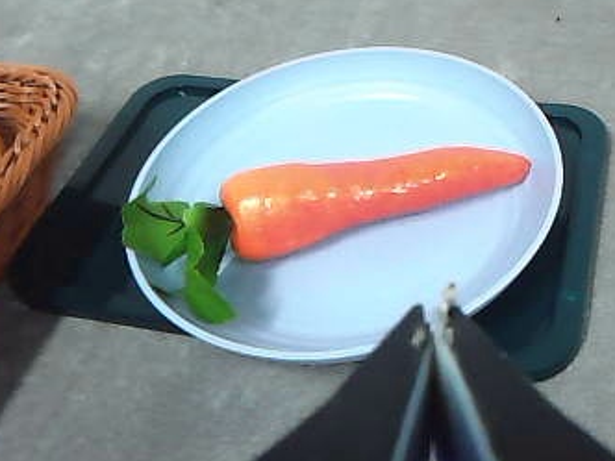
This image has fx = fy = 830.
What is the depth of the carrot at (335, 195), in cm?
37.0
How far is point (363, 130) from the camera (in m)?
0.431
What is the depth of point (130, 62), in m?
0.517
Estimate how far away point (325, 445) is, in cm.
8.6
